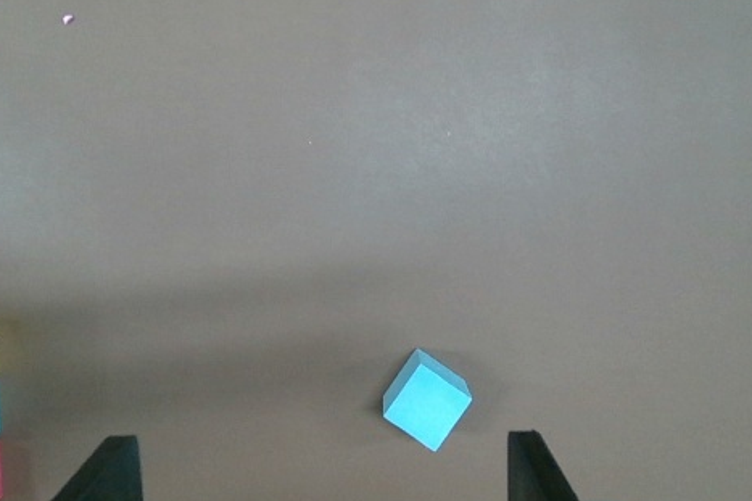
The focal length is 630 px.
To bring the tool in line with the blue block near [425, 400], nudge it right.
